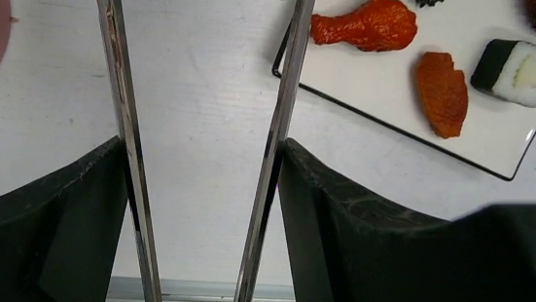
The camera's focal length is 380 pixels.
<question>left or right of the jaws: the square plate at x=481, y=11</question>
<answer>right</answer>
<question>does the gripper need to shift left to line up with the sushi roll at x=504, y=74</question>
<answer>No.</answer>
